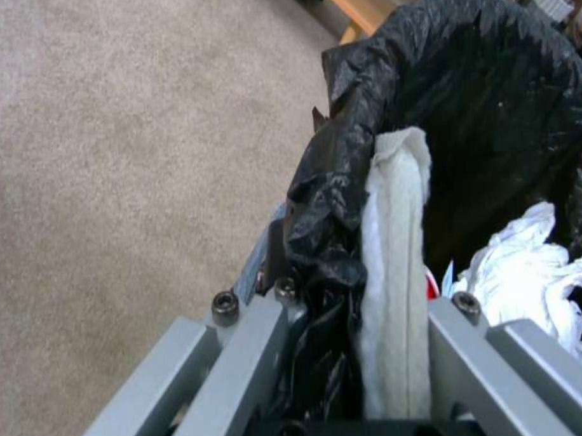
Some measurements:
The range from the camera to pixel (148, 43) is 672 mm.
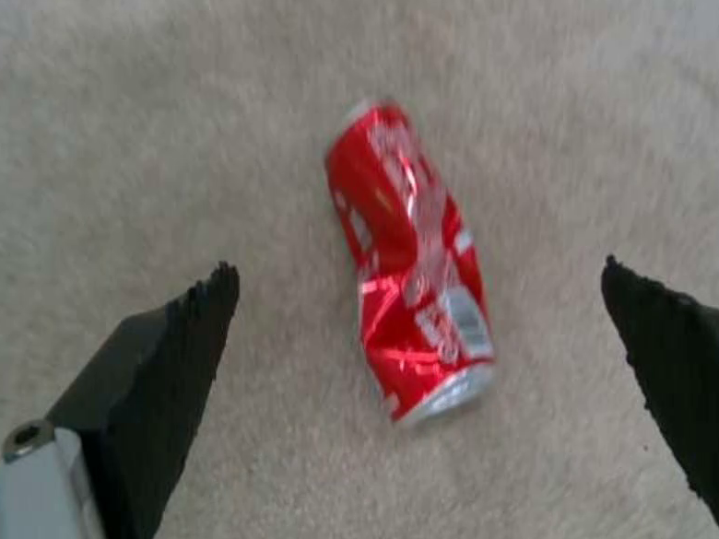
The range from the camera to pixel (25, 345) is 224 mm.
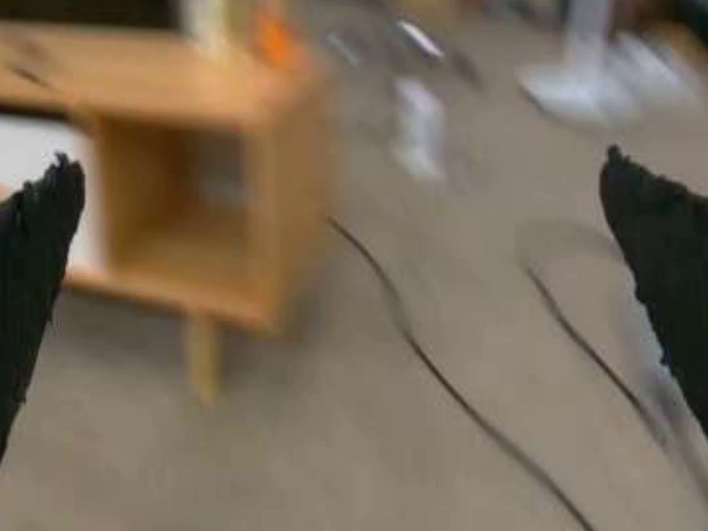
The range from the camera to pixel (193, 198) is 1192 mm.
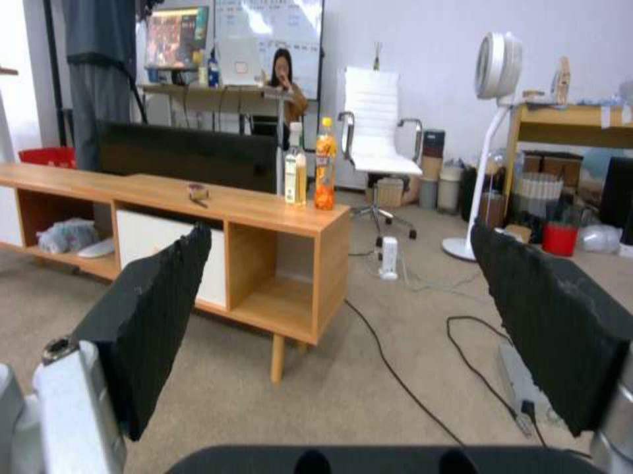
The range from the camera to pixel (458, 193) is 2949 mm.
